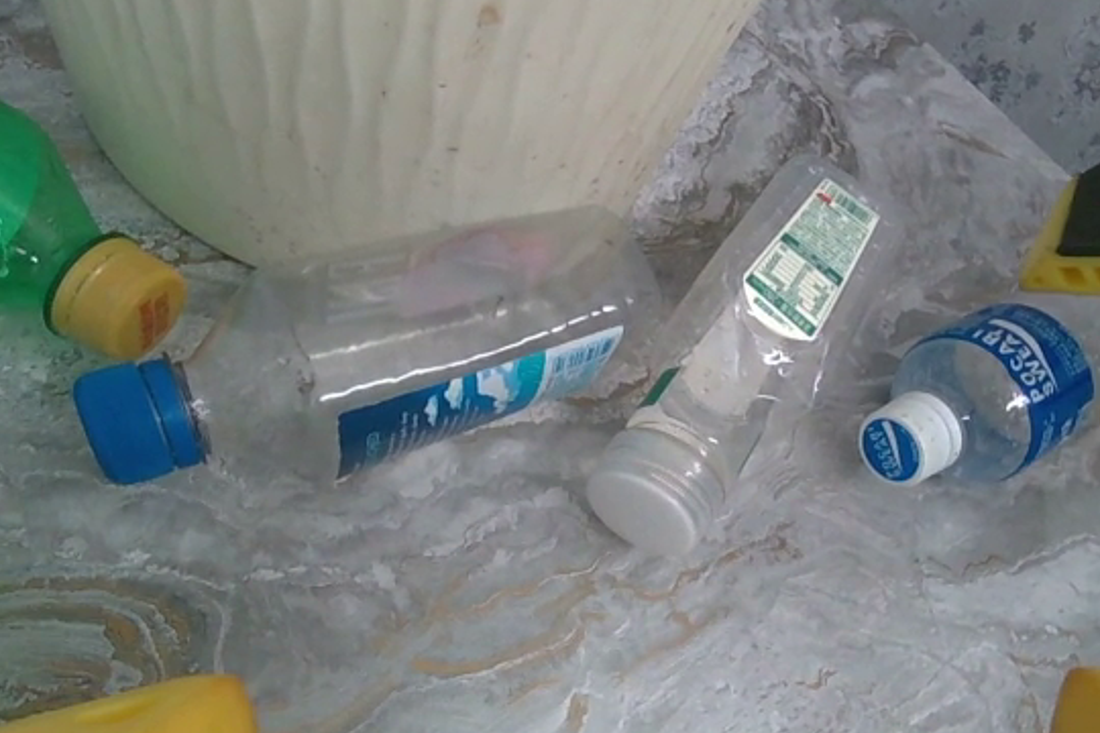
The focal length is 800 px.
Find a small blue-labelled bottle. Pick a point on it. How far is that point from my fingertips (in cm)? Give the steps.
Where the fingertips would meet: at (648, 719), depth ≈ 9.3 cm
Small blue-labelled bottle: at (986, 398), depth ≈ 29.2 cm
Ahead = object depth - fingertip depth = 29.2 - 9.3 = 19.9 cm
Right of the fingertips ≈ 12.7 cm
Down from the fingertips ≈ -4.3 cm
Straight-line distance = sqrt(ahead^2 + right^2 + down^2) = sqrt(19.9^2 + 12.7^2 + (-4.3)^2) = 24.0 cm
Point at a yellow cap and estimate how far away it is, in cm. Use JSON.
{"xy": [119, 296], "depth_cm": 20.5}
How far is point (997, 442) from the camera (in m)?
0.296
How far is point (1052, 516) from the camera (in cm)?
34.8
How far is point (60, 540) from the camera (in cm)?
21.1
